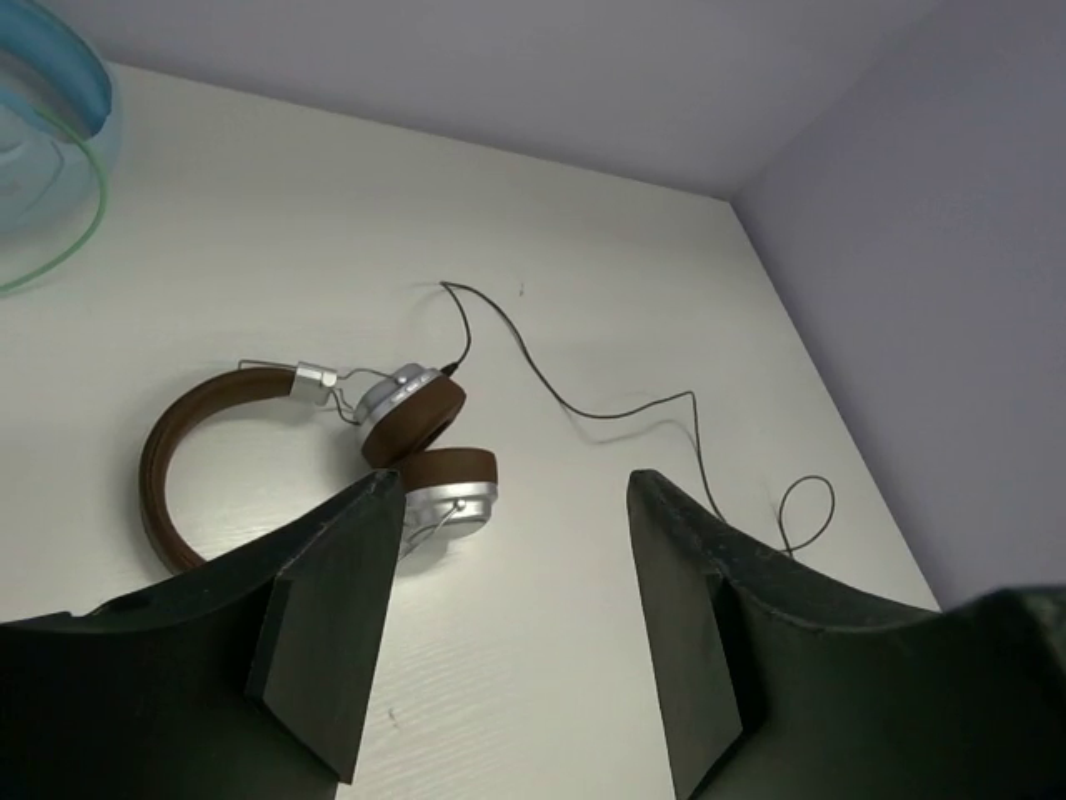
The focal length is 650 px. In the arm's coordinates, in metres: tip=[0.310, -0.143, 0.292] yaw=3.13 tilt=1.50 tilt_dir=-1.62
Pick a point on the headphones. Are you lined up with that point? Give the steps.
Headphones: pixel (402, 415)
Where the gripper would land, going straight down: (256, 695)
Error right in the picture ≈ 0.038 m
Error up in the picture ≈ 0.154 m
Picture right, in the arm's axes = (cos(yaw), sin(yaw)) = (cos(3.13), sin(3.13)) = (-1.000, 0.012)
Picture up, in the arm's axes = (-sin(yaw), cos(yaw)) = (-0.012, -1.000)
Move = error right * picture right + error up * picture up = 0.038 * (-1.000, 0.012) + 0.154 * (-0.012, -1.000) = (-0.040, -0.154) m
New position = tip + move = (0.310, -0.143) + (-0.040, -0.154) = (0.270, -0.297) m
Length of the move = sqrt((-0.040)^2 + (-0.154)^2) = 0.159 m
Lined up (within 0.02 m)? 0.159 >= 0.02, so no
